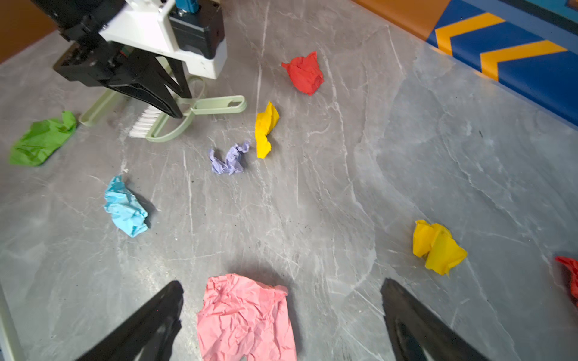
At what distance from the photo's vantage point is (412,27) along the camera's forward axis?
39.4 centimetres

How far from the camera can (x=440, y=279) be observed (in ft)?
0.774

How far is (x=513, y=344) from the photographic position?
21.2 centimetres

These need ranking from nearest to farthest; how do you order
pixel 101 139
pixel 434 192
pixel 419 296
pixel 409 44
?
pixel 419 296, pixel 434 192, pixel 101 139, pixel 409 44

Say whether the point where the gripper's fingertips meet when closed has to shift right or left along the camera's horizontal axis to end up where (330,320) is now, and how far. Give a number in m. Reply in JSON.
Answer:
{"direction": "right", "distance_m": 0.056}

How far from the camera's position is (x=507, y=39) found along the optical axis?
310mm

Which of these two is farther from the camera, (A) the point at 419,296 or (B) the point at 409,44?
(B) the point at 409,44

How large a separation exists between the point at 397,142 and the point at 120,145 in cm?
43.2

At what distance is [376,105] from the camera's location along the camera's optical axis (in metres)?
0.323

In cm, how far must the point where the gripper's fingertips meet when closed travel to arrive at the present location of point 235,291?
15.5

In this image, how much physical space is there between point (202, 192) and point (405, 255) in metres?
0.277

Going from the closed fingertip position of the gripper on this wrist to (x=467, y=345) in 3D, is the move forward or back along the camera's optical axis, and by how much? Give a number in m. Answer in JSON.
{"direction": "back", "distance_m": 0.035}

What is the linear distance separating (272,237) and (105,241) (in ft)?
0.752

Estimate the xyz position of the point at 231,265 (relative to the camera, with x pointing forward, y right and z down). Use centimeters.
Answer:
(25.5, -6.3, 10.8)

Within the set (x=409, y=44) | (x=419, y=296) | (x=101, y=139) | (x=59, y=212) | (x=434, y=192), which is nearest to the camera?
(x=419, y=296)

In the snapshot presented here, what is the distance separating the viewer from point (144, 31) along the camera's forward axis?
0.167 metres

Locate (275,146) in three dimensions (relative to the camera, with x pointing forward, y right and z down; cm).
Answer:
(30.9, -1.0, -4.0)

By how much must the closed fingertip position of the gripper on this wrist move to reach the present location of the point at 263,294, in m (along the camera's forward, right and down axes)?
(0.127, -0.019, 0.073)

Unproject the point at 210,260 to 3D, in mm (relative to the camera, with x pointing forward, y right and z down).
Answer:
(259, -91, 103)

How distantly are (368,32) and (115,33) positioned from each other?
1.285ft

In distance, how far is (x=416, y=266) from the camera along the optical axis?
0.794 feet

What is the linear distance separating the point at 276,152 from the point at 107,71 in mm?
199

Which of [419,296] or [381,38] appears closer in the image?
[419,296]

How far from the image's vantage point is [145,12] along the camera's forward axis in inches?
6.62

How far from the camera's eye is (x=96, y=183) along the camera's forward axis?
30.8cm

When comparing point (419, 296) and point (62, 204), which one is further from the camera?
point (62, 204)

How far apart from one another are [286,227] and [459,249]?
0.667 ft
